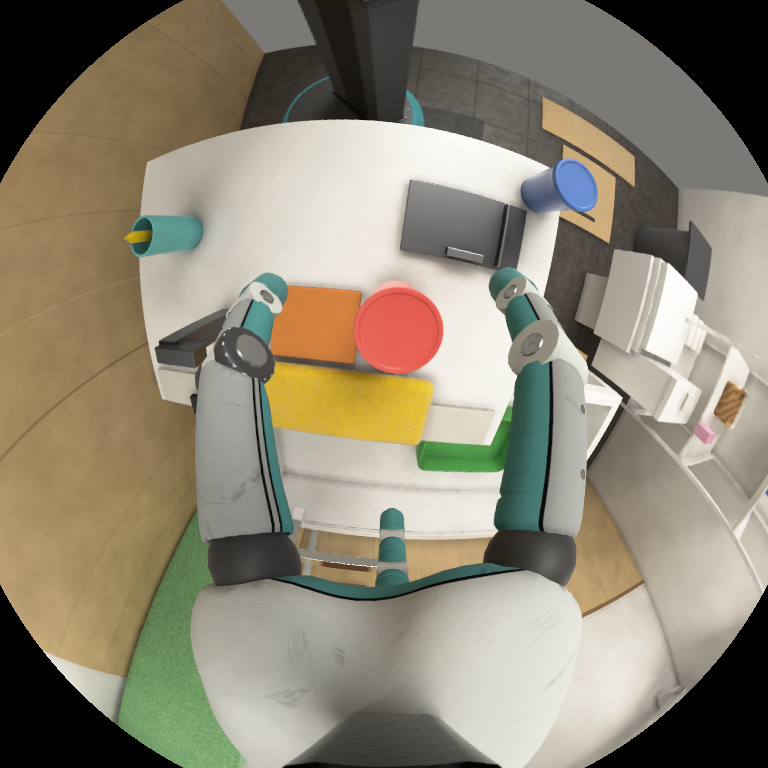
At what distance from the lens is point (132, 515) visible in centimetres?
58.0

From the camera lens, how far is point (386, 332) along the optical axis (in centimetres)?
26.7

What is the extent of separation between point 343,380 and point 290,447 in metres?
1.01

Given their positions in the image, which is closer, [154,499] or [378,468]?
[154,499]

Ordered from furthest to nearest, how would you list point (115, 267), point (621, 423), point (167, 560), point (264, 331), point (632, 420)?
point (621, 423) > point (632, 420) > point (167, 560) > point (115, 267) > point (264, 331)

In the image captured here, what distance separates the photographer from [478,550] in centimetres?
127.6

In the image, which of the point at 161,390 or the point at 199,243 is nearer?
the point at 199,243

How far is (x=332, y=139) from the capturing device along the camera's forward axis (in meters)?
0.28

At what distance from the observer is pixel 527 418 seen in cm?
4.9

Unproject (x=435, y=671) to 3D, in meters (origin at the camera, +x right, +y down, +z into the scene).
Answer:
(0.006, 0.033, 0.016)

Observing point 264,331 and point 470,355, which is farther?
point 470,355

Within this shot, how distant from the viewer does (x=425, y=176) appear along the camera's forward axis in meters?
0.32

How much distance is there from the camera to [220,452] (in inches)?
1.65

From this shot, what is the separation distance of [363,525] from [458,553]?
2.010 ft

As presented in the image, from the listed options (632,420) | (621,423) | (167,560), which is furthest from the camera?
(621,423)

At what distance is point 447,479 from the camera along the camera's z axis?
1403 millimetres

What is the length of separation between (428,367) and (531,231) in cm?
31.6

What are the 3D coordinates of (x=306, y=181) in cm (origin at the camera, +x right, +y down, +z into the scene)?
(-12.4, -32.5, 31.9)

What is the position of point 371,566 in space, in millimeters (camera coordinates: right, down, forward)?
(-50, 735, 875)

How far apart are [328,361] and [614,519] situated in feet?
8.23

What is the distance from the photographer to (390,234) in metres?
0.36

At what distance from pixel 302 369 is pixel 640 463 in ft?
7.80

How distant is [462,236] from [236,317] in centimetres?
39.1
